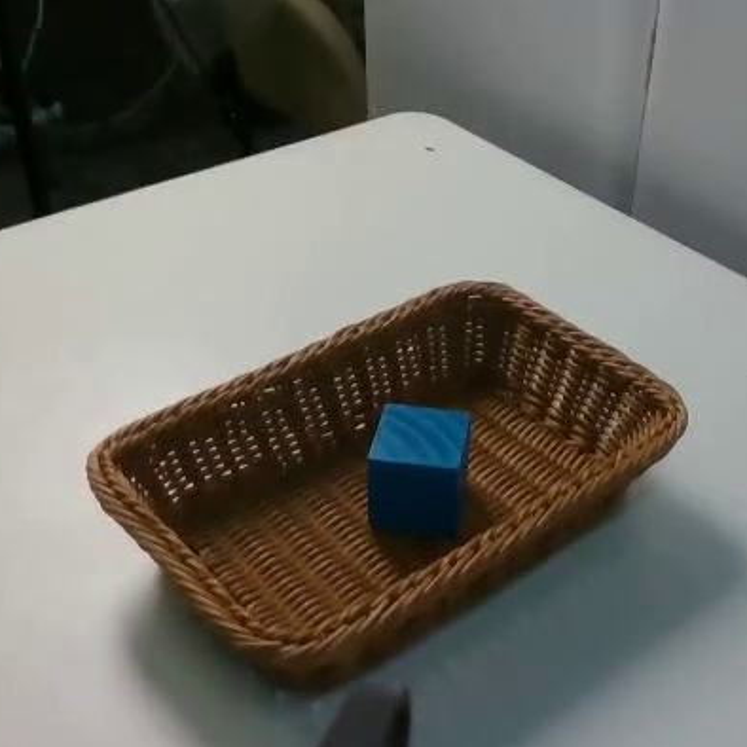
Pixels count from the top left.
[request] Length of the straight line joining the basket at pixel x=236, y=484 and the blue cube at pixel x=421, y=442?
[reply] It comes to 12.1 centimeters.
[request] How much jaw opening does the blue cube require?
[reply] Roughly 5.1 centimeters.
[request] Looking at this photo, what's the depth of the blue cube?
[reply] The blue cube sits about 62.4 centimeters away.
